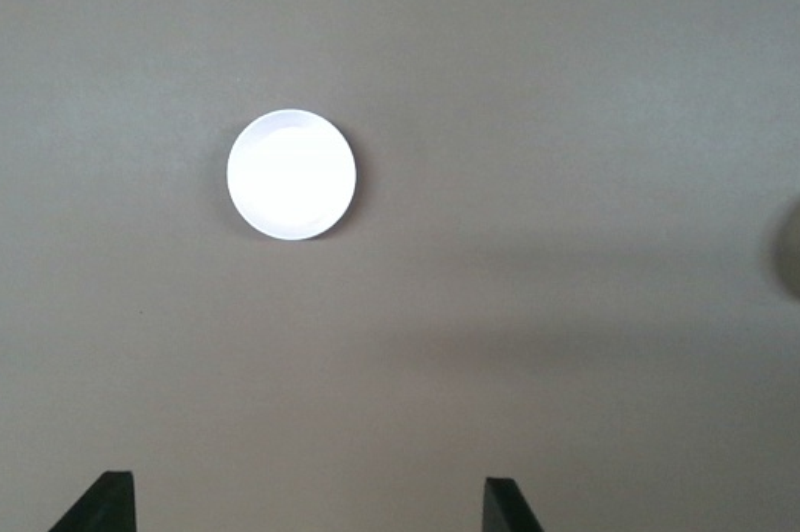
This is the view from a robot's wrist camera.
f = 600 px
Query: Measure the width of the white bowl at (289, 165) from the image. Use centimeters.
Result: The white bowl at (289, 165) measures 12.5 centimetres across.
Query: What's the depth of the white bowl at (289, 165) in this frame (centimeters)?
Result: Looking through the camera, the white bowl at (289, 165) is about 58.9 centimetres away.
